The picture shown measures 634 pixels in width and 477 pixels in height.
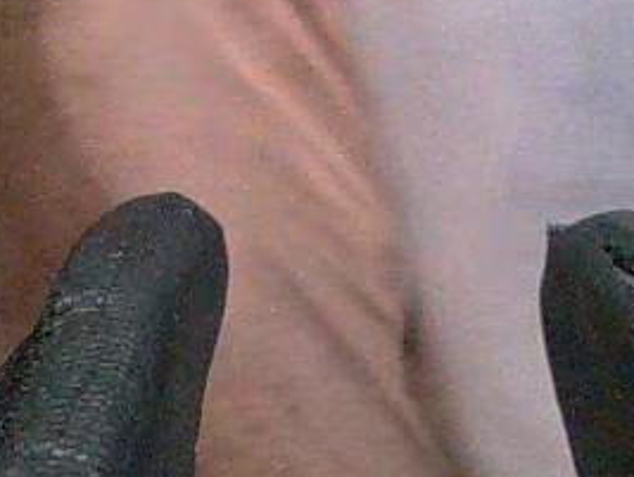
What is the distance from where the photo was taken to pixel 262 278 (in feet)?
1.43

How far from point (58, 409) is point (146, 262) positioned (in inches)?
0.74

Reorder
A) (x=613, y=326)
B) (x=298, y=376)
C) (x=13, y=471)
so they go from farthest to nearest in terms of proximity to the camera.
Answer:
(x=298, y=376) → (x=613, y=326) → (x=13, y=471)

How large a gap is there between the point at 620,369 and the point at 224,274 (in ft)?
0.14

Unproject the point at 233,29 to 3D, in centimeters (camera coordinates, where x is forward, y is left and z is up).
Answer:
(53.4, 4.7, 11.7)

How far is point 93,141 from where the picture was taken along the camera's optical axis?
1.390ft

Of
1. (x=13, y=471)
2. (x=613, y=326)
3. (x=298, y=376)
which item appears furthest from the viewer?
(x=298, y=376)

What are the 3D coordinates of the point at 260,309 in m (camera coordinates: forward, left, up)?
(0.420, 0.025, -0.030)

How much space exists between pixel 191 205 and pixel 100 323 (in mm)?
27

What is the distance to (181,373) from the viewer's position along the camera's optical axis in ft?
0.25

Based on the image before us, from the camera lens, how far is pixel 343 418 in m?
0.42

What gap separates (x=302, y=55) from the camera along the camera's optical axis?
1.864 ft

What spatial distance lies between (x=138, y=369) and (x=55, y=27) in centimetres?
42.0

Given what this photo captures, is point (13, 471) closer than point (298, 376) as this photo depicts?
Yes

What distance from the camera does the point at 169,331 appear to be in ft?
0.24

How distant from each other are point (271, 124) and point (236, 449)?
0.685 ft

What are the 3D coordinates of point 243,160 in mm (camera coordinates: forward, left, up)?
(484, 37, 40)

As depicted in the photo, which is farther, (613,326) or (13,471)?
(613,326)

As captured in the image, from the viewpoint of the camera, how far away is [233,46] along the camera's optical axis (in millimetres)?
530

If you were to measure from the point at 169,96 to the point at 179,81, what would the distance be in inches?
0.56

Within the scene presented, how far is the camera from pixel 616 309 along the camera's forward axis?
0.262 ft

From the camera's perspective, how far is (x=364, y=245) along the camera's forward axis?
56.1cm
